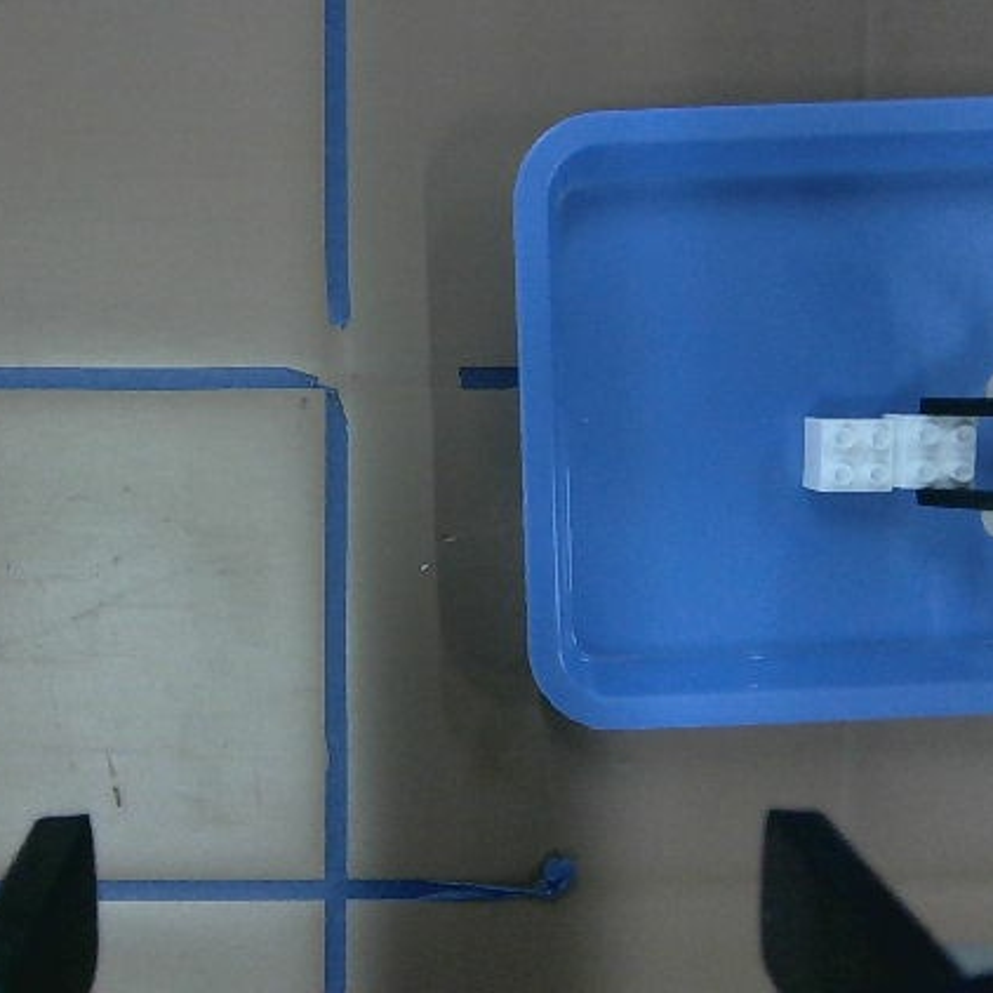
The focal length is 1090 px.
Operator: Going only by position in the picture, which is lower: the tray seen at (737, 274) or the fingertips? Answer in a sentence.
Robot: The fingertips are lower in the picture.
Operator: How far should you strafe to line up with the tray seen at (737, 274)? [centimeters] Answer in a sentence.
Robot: In the left-right direction, the tray seen at (737, 274) is displaced from the claw by 16.1 cm to the right.
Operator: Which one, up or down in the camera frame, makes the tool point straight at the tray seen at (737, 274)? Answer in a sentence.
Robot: To point straight at the tray seen at (737, 274), the robot's hand shifts in its camera picture up.
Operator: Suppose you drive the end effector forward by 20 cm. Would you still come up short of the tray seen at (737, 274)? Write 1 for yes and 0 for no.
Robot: 1
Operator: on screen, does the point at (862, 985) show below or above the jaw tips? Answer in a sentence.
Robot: In the 2D image, the point at (862, 985) is below the jaw tips.
